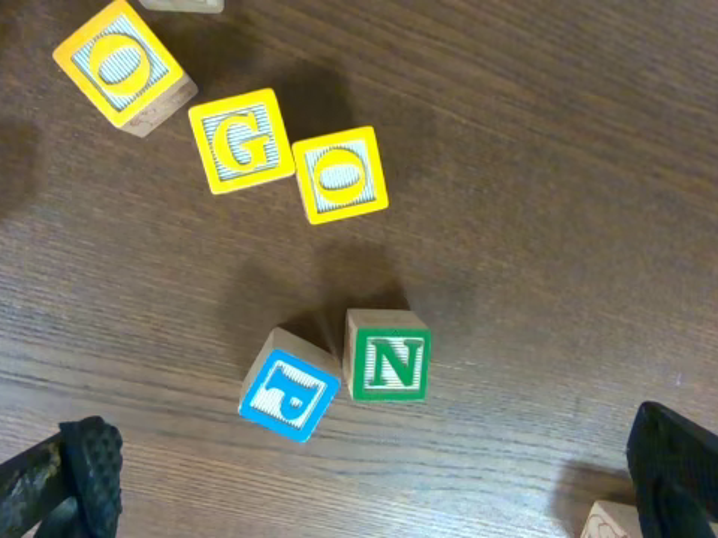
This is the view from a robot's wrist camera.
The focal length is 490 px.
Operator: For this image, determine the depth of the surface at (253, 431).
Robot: It's about 0.218 m away.
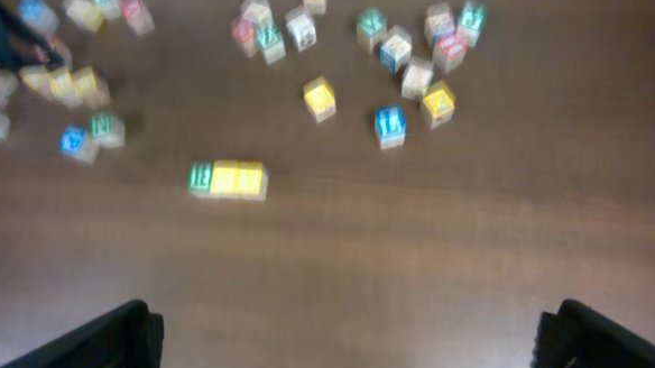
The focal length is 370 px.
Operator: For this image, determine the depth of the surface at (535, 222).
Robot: It's about 0.418 m away.
